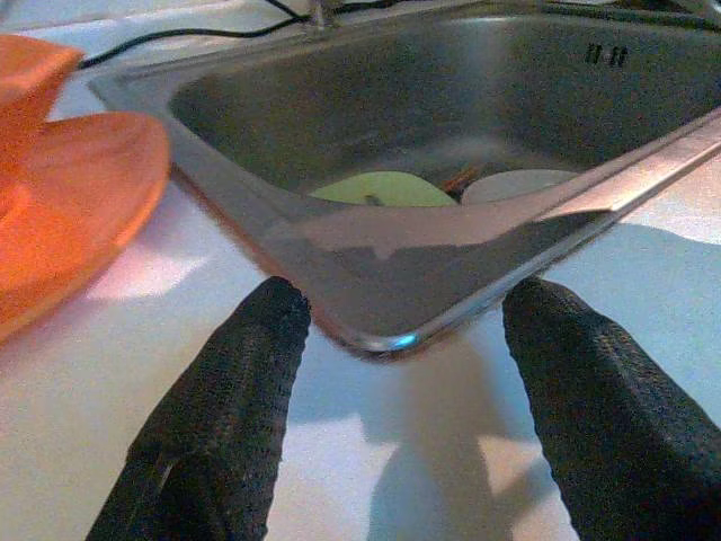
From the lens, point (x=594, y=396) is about 68mm away.
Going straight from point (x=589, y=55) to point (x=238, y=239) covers 507mm.
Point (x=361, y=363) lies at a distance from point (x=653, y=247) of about 121mm.
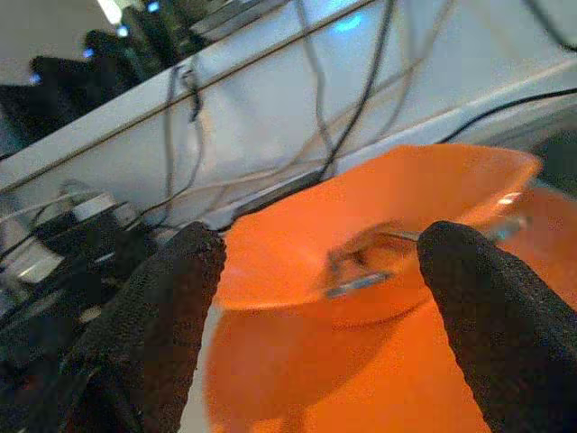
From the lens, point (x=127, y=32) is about 529mm away.
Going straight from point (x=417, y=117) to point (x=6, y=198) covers 637mm.
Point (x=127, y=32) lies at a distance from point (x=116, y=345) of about 590mm.
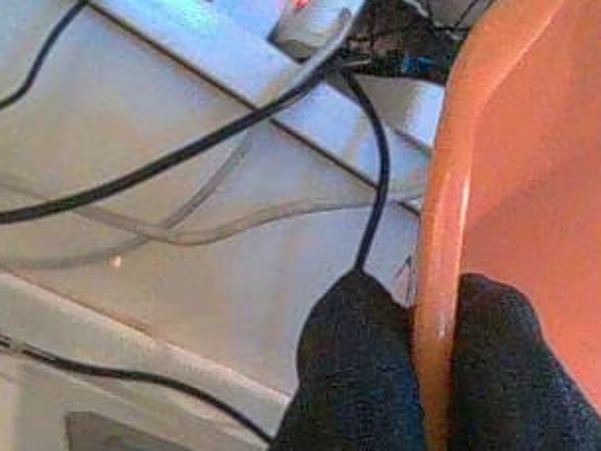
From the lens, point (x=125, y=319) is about 527mm away.
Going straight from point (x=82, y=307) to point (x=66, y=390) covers 58mm.
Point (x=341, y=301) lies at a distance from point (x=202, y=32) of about 413mm.
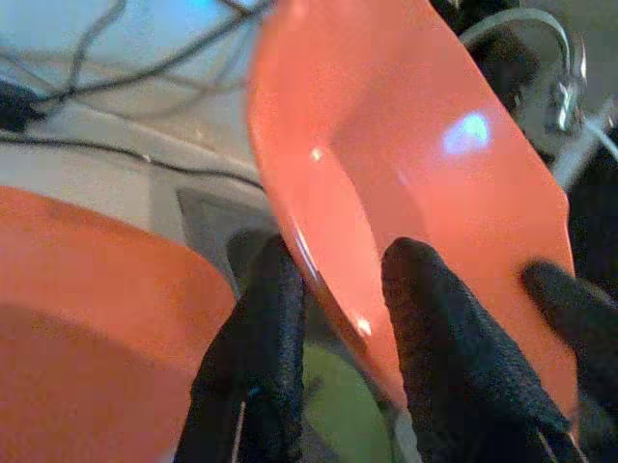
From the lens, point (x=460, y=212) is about 214mm away.
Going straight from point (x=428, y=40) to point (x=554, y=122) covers 256mm.
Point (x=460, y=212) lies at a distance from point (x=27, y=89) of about 404mm.
